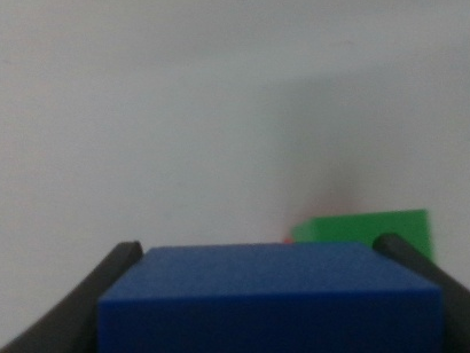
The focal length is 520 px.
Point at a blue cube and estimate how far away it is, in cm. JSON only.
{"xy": [307, 297], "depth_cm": 9.2}
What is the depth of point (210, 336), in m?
0.090
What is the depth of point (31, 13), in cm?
33.6
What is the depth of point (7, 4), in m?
0.337
